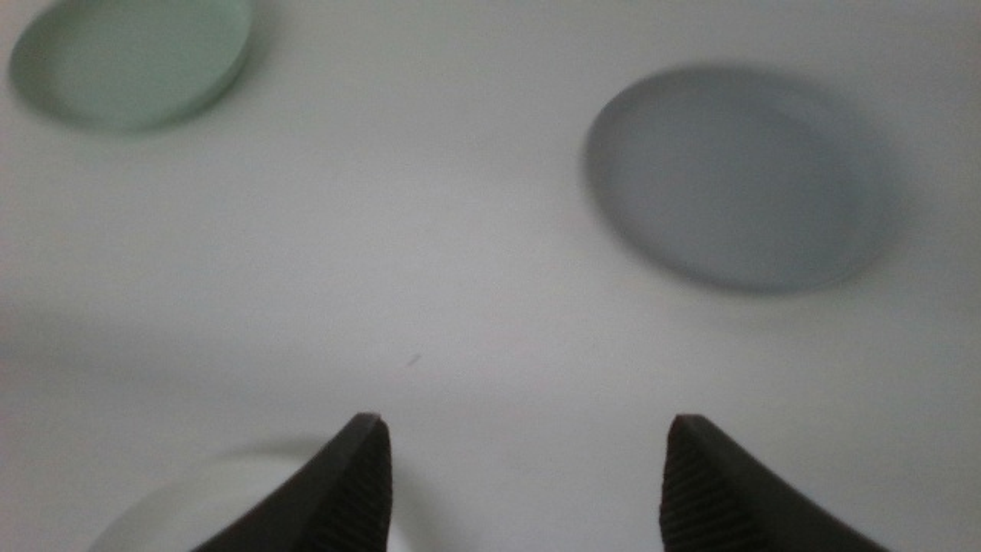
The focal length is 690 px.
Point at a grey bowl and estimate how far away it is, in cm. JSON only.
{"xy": [742, 174], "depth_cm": 44.0}
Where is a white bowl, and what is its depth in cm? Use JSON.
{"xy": [232, 499], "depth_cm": 36.9}
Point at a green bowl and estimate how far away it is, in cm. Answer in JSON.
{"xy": [132, 57], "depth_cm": 49.9}
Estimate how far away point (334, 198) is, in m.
0.454
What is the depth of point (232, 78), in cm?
49.1
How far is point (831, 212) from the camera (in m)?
0.421
